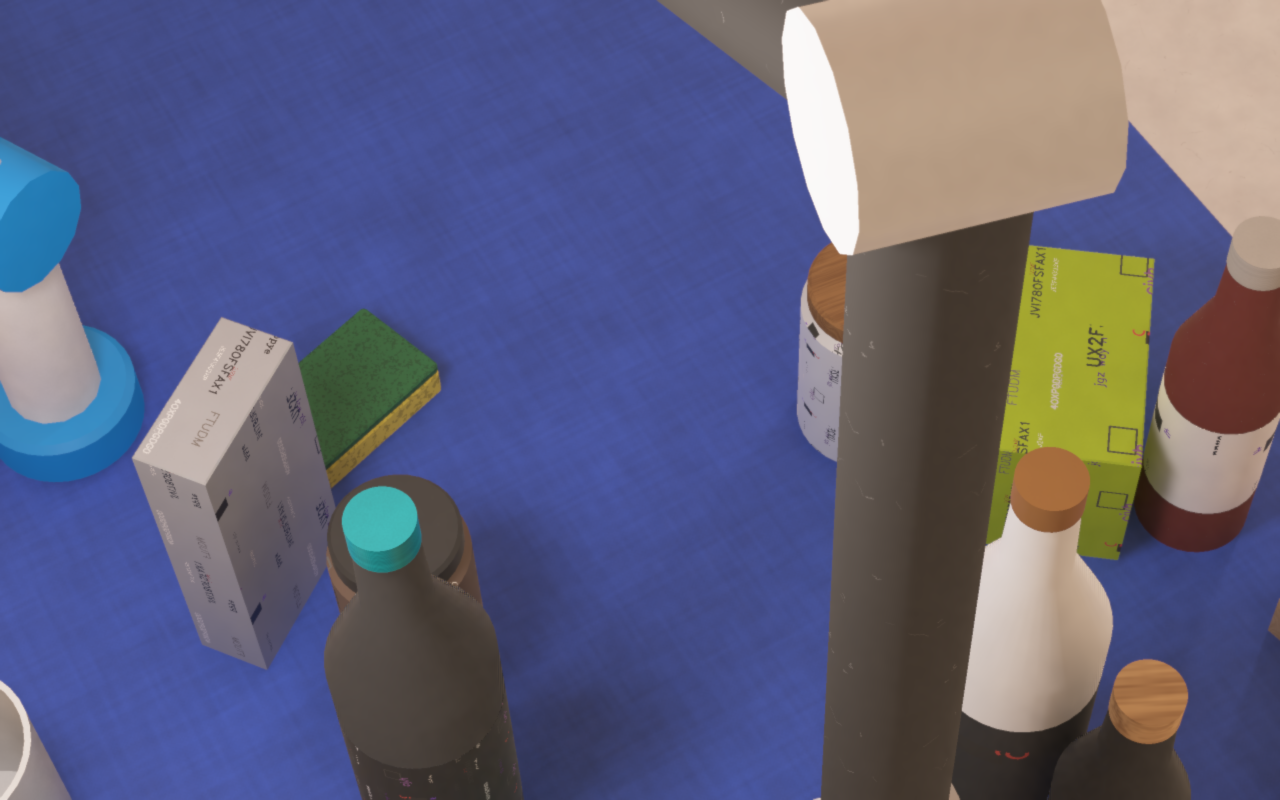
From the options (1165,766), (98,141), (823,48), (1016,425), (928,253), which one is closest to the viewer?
(823,48)

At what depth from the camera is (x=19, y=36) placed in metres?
1.557

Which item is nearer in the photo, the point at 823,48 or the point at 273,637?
the point at 823,48

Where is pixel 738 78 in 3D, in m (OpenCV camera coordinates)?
(0.059, -0.193, 1.520)

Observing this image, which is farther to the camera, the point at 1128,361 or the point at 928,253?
the point at 1128,361

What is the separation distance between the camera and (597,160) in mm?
1489

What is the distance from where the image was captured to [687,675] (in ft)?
4.272

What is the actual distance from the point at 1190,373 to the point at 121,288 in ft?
1.994

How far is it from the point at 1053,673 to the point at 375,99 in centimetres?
62.8

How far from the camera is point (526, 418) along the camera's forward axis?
4.566 ft

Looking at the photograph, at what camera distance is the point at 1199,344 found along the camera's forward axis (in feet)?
3.972

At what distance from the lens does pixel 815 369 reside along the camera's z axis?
1308 mm

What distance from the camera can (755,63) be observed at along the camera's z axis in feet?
2.426

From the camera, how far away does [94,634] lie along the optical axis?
1326mm

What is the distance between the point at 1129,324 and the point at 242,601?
47.0 cm

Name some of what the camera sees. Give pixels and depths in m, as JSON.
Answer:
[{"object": "box", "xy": [1080, 383], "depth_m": 1.280}]

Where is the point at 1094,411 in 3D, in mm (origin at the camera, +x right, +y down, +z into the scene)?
(228, 6, 1271)

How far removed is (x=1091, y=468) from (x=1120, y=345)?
2.84 inches
